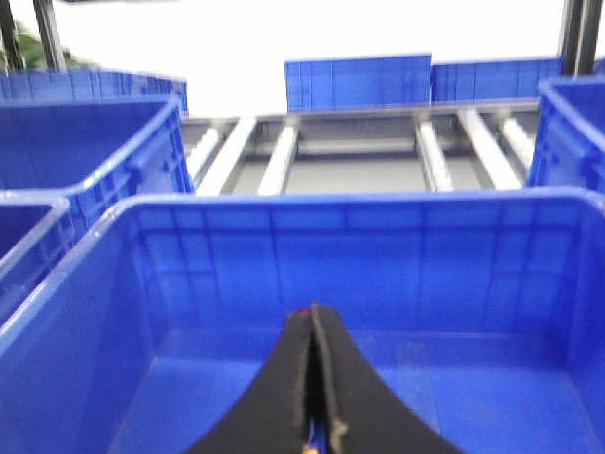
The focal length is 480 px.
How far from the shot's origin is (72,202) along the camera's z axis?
0.475 metres

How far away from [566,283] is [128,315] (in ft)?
1.323

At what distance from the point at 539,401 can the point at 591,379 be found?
0.048m

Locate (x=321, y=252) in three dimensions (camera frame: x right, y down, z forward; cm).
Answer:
(1.8, 2.5, 46.0)

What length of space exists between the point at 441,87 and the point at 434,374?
1465mm

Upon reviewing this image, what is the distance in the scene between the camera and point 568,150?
562 millimetres

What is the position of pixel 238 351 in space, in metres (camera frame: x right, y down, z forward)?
(-0.067, 0.128, 0.501)

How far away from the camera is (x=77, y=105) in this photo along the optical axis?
759 mm

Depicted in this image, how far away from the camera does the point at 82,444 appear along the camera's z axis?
0.377 meters

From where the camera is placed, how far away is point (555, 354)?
18.44 inches

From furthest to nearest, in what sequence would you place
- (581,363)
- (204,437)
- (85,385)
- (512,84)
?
(512,84) > (581,363) > (85,385) > (204,437)

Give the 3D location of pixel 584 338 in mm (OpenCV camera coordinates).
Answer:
(241, 95, 417)

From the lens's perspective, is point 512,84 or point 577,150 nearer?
point 577,150

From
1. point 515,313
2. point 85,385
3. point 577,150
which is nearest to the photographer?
point 85,385

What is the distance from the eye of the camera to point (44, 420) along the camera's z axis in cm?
33.3

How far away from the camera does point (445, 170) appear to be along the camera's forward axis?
865 millimetres

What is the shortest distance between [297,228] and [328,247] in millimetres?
36

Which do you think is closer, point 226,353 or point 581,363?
point 581,363

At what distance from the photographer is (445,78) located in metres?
1.717

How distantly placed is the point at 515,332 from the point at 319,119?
2.334 feet

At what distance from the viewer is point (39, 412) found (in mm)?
328

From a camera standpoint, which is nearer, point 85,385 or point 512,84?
point 85,385

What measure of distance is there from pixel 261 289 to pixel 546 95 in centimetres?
46.6
